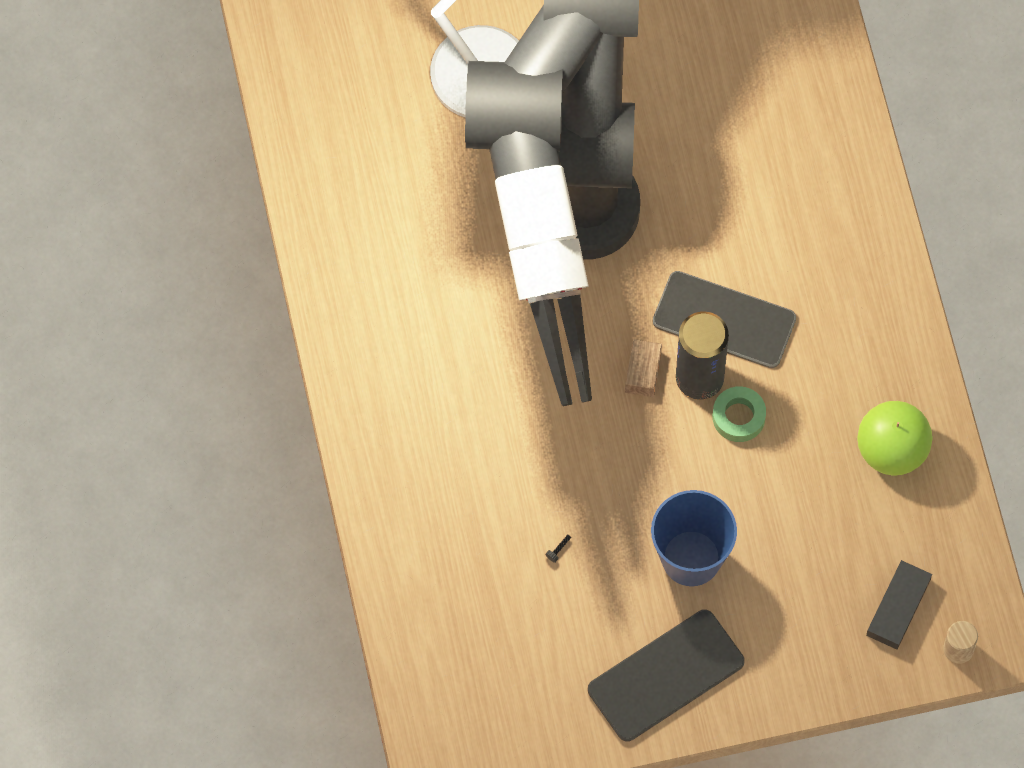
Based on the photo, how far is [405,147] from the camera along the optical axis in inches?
186.49

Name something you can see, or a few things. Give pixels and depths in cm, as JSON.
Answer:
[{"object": "cylinder", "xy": [960, 642], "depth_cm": 447.4}]

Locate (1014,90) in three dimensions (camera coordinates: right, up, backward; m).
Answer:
(0.686, 0.401, -5.796)

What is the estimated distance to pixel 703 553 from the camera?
4.559m

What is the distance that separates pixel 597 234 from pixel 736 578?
0.415 metres

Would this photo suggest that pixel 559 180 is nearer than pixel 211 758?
Yes

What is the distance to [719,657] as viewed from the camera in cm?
451.3

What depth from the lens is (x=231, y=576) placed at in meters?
5.557

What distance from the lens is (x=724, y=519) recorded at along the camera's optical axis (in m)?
4.504

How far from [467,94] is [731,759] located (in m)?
1.376

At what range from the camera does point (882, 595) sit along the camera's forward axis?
4.545m

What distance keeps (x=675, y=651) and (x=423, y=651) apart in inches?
10.57

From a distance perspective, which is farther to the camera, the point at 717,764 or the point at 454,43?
the point at 717,764

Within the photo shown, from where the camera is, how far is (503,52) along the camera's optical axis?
475.8 centimetres

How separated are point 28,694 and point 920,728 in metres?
1.155

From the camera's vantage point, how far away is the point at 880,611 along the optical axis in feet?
14.825

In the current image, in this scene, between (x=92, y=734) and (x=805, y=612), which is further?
(x=92, y=734)

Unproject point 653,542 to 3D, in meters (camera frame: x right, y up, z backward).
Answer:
(0.149, -0.167, -4.471)
